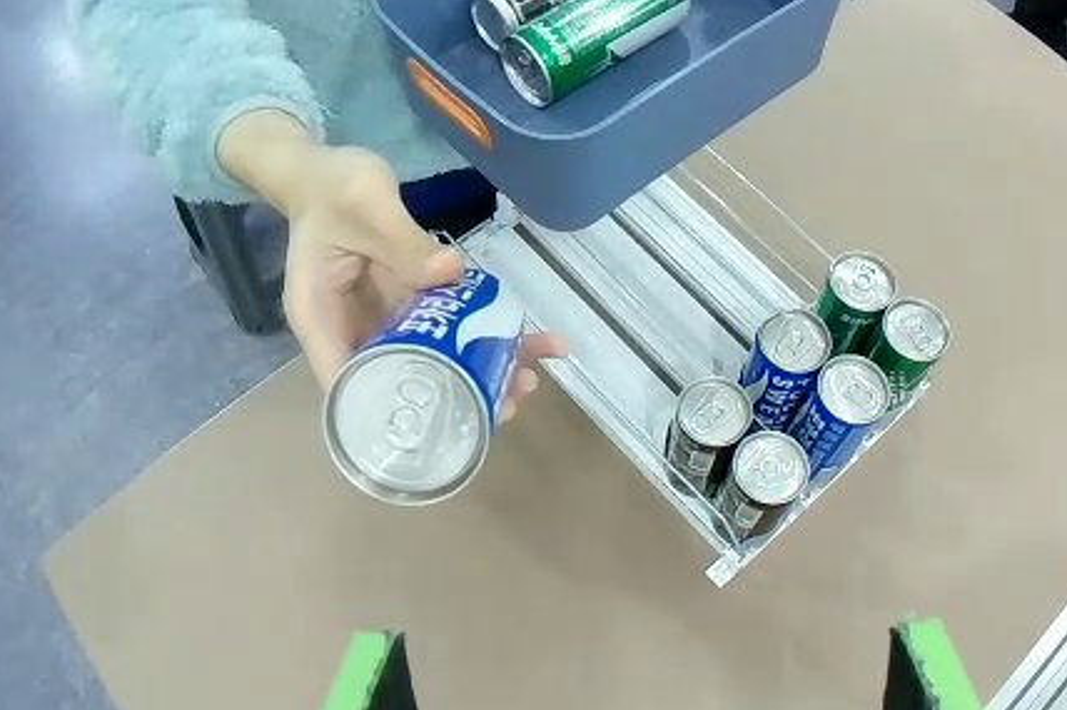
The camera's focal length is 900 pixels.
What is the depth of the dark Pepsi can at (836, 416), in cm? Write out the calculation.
Real size ≈ 4.7 cm
Edge pixels: (811, 396), (864, 437)
Size in pixels = √((864 - 811)² + (437 - 396)²) = 67 px
Depth = focal length · real size / size in pixels = 900 · 4.7 / 67 = 63.1 cm
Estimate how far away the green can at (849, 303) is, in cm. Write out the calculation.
Real size ≈ 4.5 cm
Edge pixels: (821, 294), (880, 313)
Size in pixels = √((880 - 821)² + (313 - 294)²) = 62 px
Depth = focal length · real size / size in pixels = 900 · 4.5 / 62 = 65.3 cm
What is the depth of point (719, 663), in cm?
64.7
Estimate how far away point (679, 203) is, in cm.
82.2
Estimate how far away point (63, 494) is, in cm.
149.8
